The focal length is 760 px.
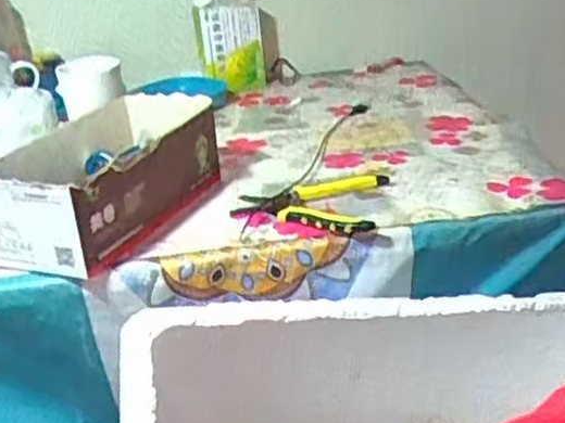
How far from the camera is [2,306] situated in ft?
2.362

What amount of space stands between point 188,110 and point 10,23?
0.434m

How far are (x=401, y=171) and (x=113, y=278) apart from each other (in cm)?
33.8

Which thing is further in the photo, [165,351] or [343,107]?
[343,107]

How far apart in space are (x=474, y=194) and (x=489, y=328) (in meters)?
0.161

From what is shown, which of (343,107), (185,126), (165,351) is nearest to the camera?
(165,351)

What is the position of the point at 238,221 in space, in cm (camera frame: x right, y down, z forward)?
(-4.5, 1.1, 78.2)

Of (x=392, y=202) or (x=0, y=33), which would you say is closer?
(x=392, y=202)

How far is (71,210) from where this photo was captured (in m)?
0.681

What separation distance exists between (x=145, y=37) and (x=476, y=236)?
29.38 inches

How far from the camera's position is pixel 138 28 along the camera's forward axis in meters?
1.275

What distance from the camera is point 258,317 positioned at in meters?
0.641

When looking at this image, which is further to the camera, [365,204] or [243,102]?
[243,102]

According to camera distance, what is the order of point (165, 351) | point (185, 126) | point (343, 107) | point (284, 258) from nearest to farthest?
point (165, 351)
point (284, 258)
point (185, 126)
point (343, 107)

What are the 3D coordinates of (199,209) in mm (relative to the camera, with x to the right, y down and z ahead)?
(-89, -2, 816)

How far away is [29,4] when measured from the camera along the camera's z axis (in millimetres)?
1413

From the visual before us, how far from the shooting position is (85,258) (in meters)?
0.699

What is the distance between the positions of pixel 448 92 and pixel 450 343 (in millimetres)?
494

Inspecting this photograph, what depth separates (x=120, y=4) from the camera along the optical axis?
127.6 cm

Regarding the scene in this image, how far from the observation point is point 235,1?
1.149 metres

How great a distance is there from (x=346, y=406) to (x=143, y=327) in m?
0.244

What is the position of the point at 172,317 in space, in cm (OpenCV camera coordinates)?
(-9.1, 8.7, 63.1)

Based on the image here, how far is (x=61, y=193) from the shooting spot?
26.64 inches
